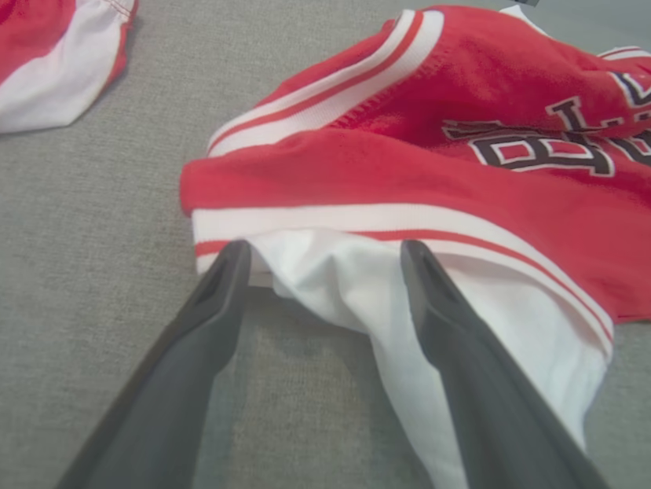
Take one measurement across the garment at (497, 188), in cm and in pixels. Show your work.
True size ≈ 14.4 cm
Endpoints: (407, 11), (597, 385)
Apparent size = √((597 - 407)² + (385 - 11)²) = 419 px
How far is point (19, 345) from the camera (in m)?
0.117
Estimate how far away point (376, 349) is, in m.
0.115
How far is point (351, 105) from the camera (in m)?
0.149
